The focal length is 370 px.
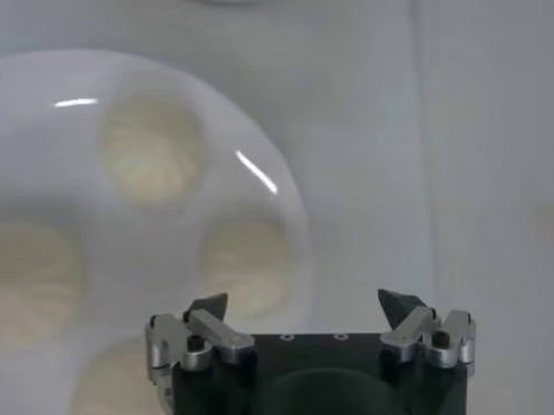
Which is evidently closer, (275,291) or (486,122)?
(275,291)

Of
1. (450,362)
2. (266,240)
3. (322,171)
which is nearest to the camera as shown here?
(450,362)

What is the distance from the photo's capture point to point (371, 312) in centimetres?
40.8

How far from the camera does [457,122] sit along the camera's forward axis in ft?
1.51

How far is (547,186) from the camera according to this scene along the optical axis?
0.37m

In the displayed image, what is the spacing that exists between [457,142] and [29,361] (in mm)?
482

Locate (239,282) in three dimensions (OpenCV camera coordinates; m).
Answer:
(-0.033, 0.066, 0.327)

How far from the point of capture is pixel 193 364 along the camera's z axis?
0.14 m

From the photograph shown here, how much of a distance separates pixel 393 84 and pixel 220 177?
0.28 m

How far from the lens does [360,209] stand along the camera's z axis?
41.9 cm

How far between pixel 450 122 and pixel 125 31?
0.38m

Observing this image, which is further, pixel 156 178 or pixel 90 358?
pixel 156 178

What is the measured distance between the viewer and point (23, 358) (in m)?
0.25

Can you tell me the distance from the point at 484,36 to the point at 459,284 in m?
0.30

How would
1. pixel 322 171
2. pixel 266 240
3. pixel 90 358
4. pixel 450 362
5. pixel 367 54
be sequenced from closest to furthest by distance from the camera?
pixel 450 362 → pixel 90 358 → pixel 266 240 → pixel 322 171 → pixel 367 54

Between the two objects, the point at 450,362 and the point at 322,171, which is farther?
the point at 322,171

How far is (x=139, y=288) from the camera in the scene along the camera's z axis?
0.944 ft

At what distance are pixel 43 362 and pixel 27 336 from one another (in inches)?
0.81

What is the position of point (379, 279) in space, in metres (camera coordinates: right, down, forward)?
(0.118, 0.082, 0.420)

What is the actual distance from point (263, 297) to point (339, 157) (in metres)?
0.18

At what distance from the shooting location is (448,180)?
0.47 meters

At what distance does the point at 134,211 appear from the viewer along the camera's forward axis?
0.29 m

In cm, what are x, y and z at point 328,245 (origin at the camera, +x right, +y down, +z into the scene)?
(5.5, 4.0, 39.0)
